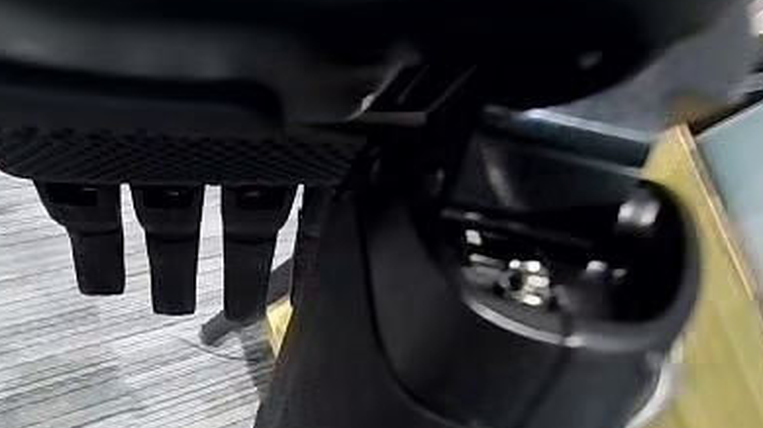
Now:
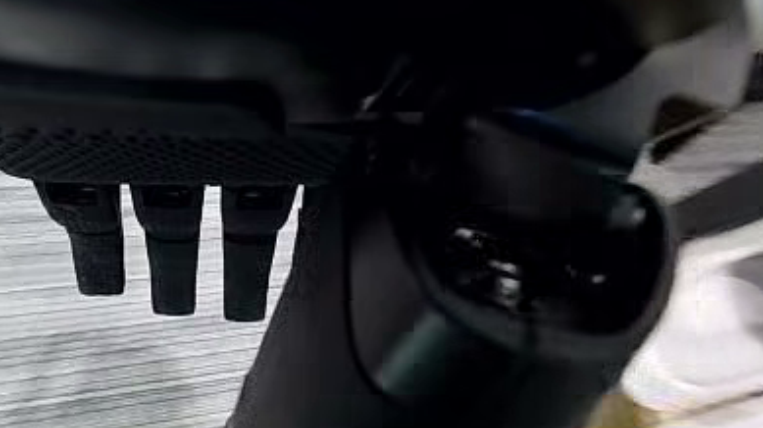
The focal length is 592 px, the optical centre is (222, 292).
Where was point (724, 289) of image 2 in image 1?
hidden
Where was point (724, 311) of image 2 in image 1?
hidden
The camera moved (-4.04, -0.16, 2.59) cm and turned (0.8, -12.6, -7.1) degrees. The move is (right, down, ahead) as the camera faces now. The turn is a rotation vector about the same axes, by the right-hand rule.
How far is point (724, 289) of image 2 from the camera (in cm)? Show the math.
Same point in image 1: hidden, so can't triangulate
Depth by eye: about 31.0 cm
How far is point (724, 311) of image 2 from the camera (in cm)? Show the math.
Same point in image 1: hidden, so can't triangulate
Depth by eye: about 31.0 cm
